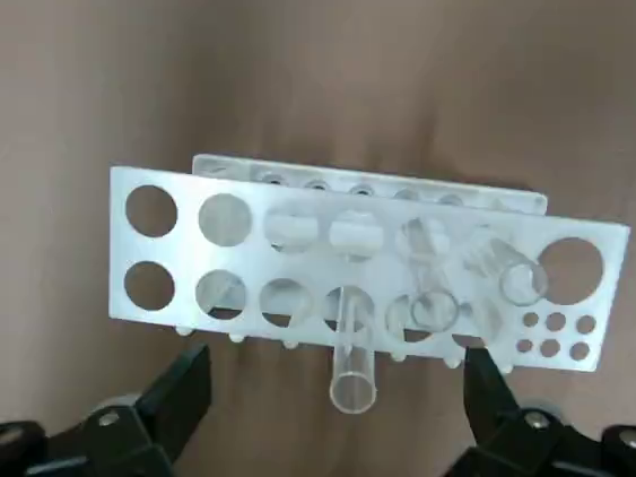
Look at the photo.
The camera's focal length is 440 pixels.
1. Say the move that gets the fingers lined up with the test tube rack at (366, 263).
0.9 cm right and 2.5 cm up.
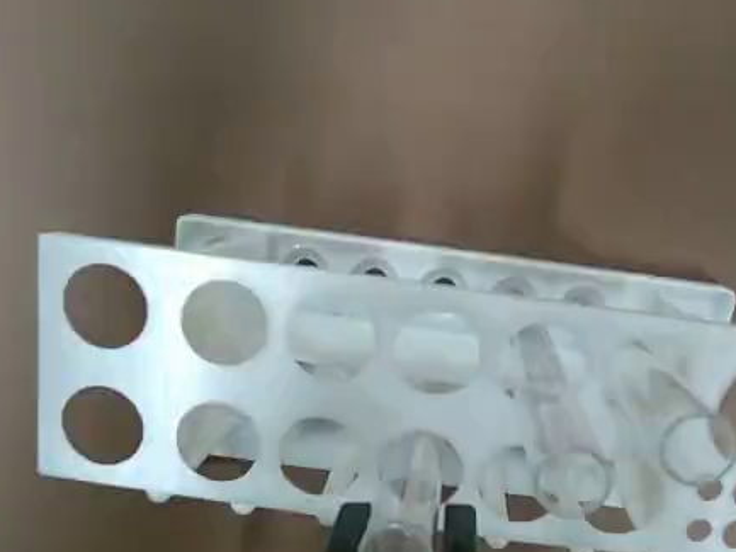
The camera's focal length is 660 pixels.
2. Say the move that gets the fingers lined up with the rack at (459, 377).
1.2 cm right and 3.4 cm up.
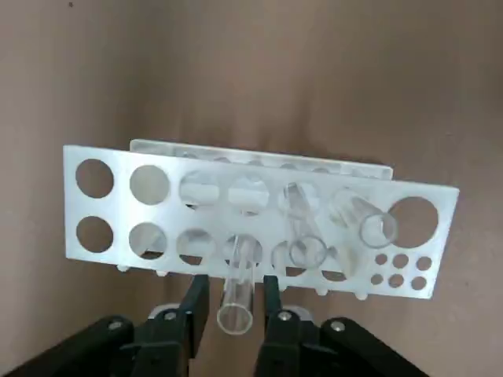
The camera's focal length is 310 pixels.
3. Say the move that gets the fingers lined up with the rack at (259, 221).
1.2 cm right and 3.3 cm up.
